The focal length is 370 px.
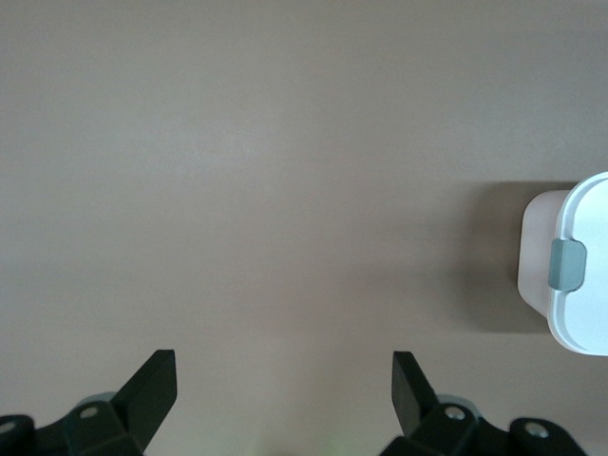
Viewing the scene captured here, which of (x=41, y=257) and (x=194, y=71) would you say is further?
(x=41, y=257)

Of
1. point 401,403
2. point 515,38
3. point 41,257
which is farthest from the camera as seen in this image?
point 41,257

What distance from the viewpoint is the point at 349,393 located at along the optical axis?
2.178 feet

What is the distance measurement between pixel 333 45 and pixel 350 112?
10.8cm

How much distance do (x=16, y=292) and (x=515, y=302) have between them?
884mm

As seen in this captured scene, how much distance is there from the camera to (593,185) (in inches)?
17.67

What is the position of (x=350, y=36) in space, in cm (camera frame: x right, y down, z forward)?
(6.8, -30.9, 57.8)

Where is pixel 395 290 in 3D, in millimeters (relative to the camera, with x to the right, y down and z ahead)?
(152, 100, 633)

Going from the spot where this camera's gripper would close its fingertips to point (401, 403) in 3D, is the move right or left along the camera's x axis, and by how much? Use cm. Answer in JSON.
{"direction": "right", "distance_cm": 4.5}

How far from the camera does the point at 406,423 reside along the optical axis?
13.0cm

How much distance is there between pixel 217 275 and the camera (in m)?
0.642

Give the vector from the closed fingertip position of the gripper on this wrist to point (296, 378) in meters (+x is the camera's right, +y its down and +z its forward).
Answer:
(-0.008, 0.202, 0.499)

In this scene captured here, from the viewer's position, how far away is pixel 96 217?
63.5 centimetres

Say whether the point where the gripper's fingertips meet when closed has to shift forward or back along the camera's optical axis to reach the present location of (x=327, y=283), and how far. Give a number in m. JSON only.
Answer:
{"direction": "forward", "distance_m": 0.472}

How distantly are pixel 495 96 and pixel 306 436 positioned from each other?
0.675 m

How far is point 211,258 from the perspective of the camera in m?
0.638

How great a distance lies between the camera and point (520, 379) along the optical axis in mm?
648

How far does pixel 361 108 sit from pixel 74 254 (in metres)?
0.555

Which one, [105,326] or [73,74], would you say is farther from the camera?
[105,326]

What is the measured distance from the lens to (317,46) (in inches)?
22.90

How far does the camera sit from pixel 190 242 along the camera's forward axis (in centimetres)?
63.5

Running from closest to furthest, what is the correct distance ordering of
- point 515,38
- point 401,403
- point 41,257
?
1. point 401,403
2. point 515,38
3. point 41,257

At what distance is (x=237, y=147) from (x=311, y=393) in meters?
0.454

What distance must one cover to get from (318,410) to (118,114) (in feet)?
2.050

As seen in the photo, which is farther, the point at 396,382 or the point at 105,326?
the point at 105,326

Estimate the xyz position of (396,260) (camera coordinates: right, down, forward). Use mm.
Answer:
(152, 49, 626)

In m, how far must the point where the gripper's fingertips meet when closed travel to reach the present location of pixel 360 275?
0.479
